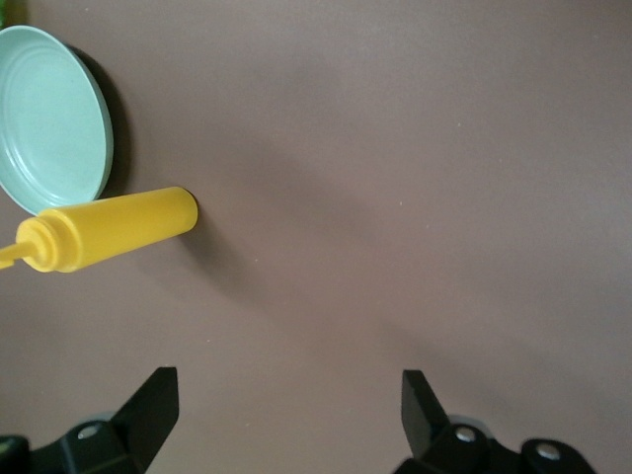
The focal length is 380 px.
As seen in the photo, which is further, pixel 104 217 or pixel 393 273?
pixel 393 273

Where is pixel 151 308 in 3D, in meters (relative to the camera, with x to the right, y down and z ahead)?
(-0.196, 0.082, 0.448)

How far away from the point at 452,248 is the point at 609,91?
14.7 centimetres

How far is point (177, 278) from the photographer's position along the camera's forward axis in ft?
1.381

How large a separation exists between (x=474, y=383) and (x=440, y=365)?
0.031 meters

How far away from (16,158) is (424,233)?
481 mm

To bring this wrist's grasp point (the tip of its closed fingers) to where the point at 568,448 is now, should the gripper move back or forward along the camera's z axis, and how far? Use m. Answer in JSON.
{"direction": "back", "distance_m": 0.068}

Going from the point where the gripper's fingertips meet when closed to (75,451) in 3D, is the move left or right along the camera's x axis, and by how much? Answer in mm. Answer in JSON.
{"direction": "left", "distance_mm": 52}

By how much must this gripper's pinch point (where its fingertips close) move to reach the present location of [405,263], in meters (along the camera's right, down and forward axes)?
(0.085, -0.039, 0.162)

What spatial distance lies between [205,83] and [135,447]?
317mm

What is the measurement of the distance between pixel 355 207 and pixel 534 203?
13.7cm

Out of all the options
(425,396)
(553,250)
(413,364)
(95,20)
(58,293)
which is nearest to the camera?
(425,396)

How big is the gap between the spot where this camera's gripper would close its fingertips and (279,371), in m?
0.253

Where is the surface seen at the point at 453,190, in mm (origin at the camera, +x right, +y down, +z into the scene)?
(106, -38, 298)

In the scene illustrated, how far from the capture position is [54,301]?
20.09 inches

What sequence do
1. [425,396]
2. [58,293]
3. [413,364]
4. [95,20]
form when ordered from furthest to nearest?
1. [58,293]
2. [95,20]
3. [413,364]
4. [425,396]

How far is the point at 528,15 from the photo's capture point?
0.835 feet

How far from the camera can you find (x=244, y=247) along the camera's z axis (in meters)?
0.378

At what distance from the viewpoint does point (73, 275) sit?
1.584 ft

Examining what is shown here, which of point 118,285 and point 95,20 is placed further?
point 118,285

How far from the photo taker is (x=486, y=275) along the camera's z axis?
306mm

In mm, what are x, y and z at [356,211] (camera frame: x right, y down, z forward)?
(33, -23, 330)

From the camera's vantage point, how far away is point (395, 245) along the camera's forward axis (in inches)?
12.80

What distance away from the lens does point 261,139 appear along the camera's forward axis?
345mm

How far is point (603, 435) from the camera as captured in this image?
0.304 m

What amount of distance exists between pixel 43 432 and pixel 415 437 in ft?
2.311

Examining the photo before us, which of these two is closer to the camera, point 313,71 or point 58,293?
point 313,71
